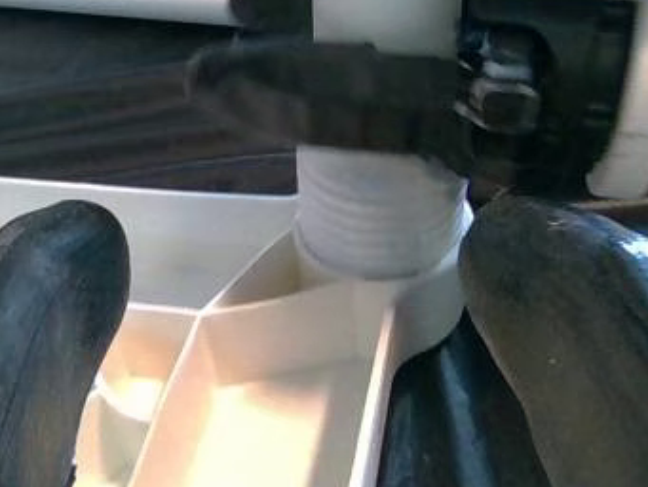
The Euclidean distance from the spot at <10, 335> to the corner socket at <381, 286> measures 6 inches.
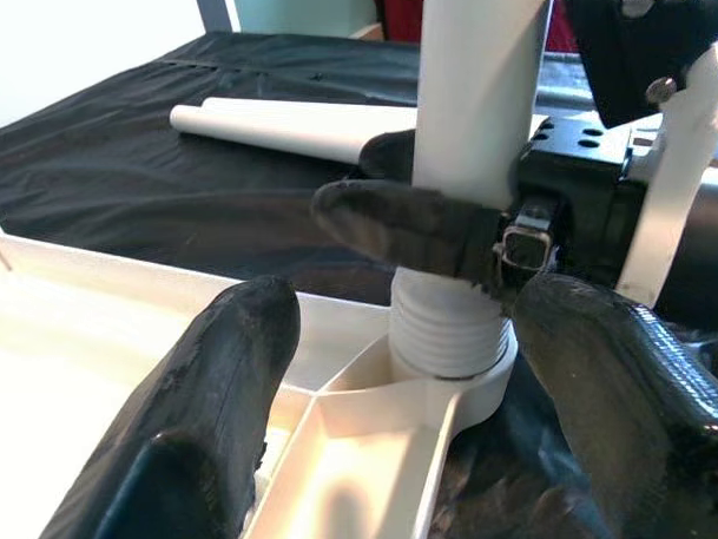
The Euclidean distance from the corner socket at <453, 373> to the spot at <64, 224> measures 15 inches.
